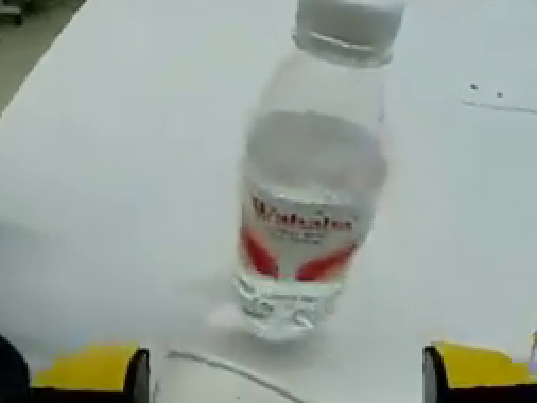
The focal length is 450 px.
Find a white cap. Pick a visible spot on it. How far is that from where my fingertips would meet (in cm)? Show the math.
Where the fingertips would meet: pixel (277, 328), depth ~ 12.4 cm
White cap: pixel (342, 30), depth ~ 12.4 cm
Forward = object depth - fingertip depth = 12.4 - 12.4 = 0.0 cm
Right of the fingertips ~ 1.9 cm
Down from the fingertips ~ -8.6 cm
Distance = sqrt(forward**2 + right**2 + down**2) = sqrt(0.0**2 + 1.9**2 + (-8.6)**2) = 8.8 cm
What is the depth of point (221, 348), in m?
0.211
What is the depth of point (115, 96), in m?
0.369
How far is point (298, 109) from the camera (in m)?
0.140
